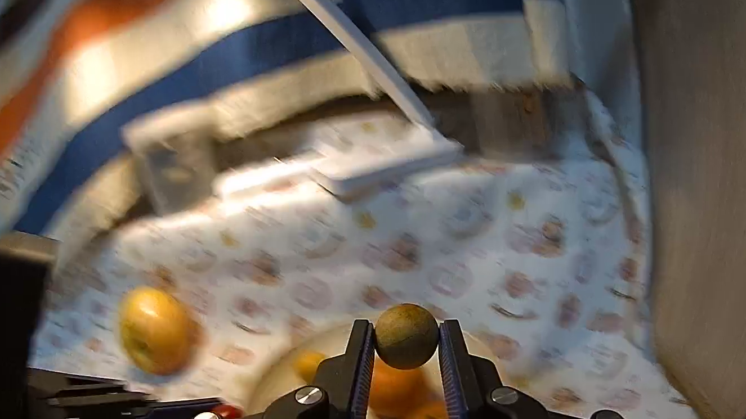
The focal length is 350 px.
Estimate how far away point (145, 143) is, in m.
0.260
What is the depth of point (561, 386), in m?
0.266
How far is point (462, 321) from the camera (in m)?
0.313
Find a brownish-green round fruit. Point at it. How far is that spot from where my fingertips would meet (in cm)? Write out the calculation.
Where the fingertips would meet: at (409, 335), depth ≈ 12.9 cm
Brownish-green round fruit: at (406, 336), depth ≈ 11.1 cm
Forward = object depth − fingertip depth = 11.1 − 12.9 = -1.8 cm
Right of the fingertips ≈ -0.1 cm
Down from the fingertips ≈ -0.5 cm
Distance = √(forward² + right² + down²) = √((-1.8)² + (-0.1)² + (-0.5)²) = 1.9 cm
